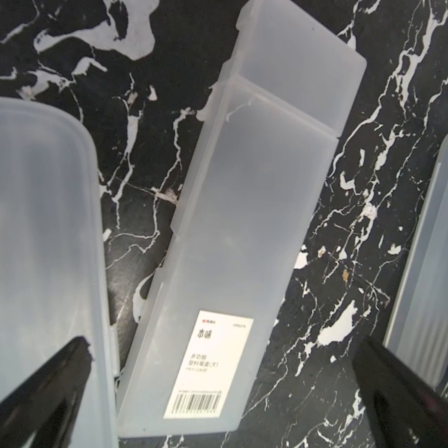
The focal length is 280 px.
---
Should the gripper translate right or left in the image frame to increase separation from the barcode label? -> Right.
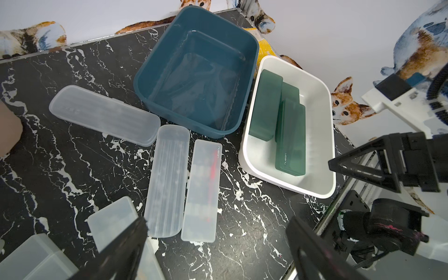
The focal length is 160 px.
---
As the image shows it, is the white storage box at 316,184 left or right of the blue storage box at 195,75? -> Right.
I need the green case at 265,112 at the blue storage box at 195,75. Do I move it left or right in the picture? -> Left.
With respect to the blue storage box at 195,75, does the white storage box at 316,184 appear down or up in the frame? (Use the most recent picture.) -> Down.
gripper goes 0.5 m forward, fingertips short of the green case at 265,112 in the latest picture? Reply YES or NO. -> NO.
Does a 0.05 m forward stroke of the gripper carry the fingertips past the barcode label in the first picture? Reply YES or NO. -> YES.
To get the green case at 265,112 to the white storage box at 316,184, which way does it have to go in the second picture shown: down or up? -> Down.
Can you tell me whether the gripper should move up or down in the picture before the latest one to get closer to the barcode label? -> Down.
